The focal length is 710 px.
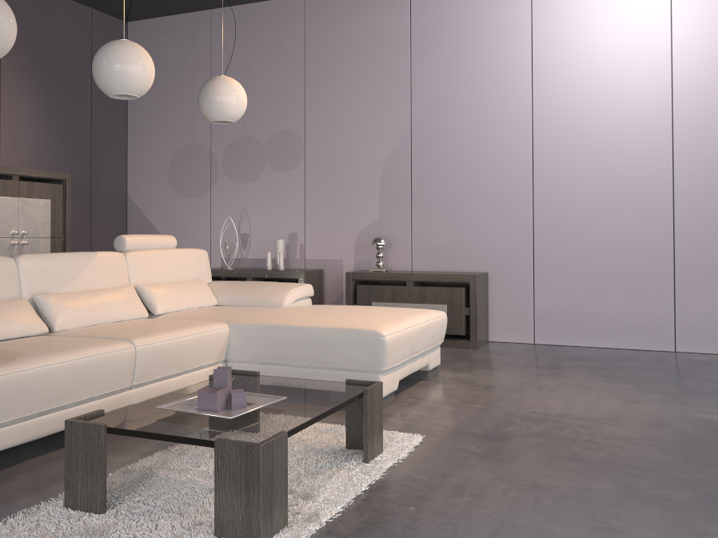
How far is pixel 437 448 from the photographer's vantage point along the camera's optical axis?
9.40 feet

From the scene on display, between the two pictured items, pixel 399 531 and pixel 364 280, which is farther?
pixel 364 280

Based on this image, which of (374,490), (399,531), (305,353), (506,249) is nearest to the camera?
(399,531)

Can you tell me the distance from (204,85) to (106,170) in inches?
115

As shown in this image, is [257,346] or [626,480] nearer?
[626,480]

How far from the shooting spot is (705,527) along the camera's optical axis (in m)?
2.10

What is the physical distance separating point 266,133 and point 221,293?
2315mm

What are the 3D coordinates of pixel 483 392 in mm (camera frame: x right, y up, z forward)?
(672, -662, 3877)

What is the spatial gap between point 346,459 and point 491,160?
346 centimetres

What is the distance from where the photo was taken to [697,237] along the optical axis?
199 inches

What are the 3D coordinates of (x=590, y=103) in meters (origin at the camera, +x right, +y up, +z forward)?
(1.75, 1.25, 5.28)

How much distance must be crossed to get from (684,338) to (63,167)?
531 centimetres

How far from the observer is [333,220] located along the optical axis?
243 inches

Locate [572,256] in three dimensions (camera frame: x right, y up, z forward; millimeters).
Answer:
(1622, 99, 5393)

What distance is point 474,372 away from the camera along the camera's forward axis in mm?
4437

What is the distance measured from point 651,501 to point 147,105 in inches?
236

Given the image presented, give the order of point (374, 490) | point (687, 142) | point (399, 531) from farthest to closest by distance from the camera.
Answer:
point (687, 142), point (374, 490), point (399, 531)

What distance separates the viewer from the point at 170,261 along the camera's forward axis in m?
4.37

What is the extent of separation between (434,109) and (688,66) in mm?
1907

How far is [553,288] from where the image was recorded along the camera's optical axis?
215 inches

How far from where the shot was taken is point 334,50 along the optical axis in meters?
6.09

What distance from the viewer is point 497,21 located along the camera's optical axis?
5.52 metres

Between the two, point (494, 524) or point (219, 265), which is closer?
point (494, 524)
